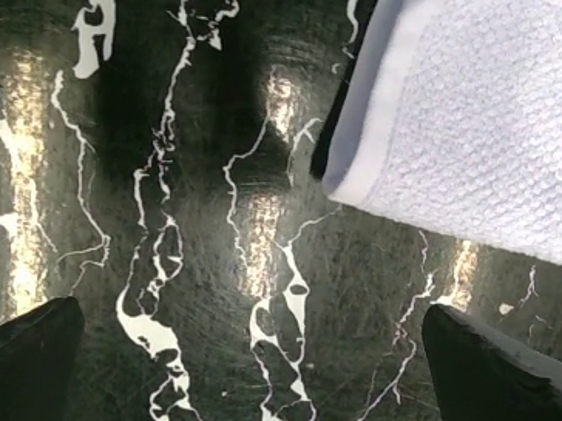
Q: How far is the cloth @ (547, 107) from my fingertips?
A: 15.6 centimeters
